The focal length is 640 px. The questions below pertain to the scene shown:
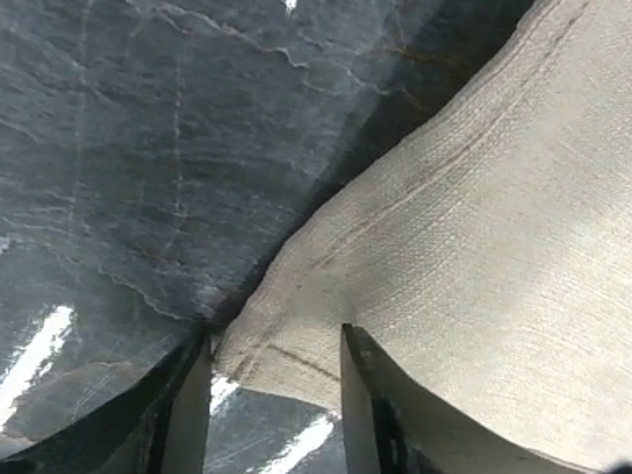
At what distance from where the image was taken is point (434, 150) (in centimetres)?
13.2

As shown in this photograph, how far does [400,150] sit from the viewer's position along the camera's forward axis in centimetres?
13.0

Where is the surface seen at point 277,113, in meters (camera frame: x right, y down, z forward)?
(-0.007, -0.023, 0.119)

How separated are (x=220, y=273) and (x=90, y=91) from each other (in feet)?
0.16

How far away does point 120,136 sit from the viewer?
0.372 feet

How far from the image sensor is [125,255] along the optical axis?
0.422 feet

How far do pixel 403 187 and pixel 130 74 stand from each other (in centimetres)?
5.9

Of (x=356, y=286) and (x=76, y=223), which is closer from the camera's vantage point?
(x=76, y=223)

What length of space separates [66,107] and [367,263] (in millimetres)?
71

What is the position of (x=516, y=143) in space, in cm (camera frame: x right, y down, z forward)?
(4.1, -1.9, 13.5)

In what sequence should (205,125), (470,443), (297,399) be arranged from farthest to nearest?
1. (297,399)
2. (205,125)
3. (470,443)

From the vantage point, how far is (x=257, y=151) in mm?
123

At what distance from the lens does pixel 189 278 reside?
0.14 metres

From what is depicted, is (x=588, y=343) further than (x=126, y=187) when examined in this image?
Yes

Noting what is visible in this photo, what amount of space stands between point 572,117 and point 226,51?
0.07 m

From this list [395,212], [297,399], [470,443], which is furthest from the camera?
[297,399]

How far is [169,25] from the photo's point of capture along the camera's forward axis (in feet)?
0.34

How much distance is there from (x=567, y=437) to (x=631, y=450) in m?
0.04

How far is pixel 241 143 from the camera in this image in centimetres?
12.1

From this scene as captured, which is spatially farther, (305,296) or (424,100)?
(305,296)

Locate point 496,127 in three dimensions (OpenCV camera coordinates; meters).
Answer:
(0.036, -0.022, 0.132)

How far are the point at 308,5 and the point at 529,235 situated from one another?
7.8 centimetres

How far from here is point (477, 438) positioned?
8.7cm
